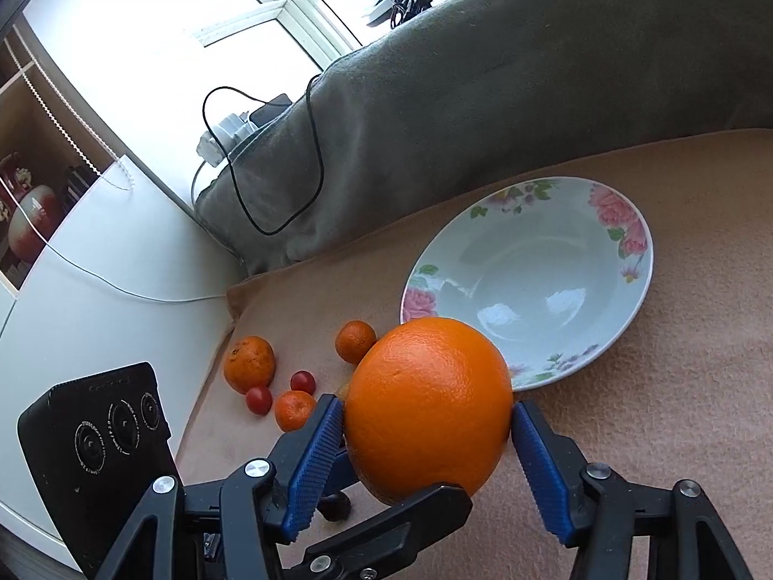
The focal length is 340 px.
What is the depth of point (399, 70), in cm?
22.0
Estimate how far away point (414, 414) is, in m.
0.098
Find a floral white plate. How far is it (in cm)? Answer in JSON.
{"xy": [547, 267], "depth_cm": 22.5}
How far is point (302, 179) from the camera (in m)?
0.344
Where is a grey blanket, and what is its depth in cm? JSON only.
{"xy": [526, 71], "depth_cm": 20.0}
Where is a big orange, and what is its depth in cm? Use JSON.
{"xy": [429, 400], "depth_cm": 9.9}
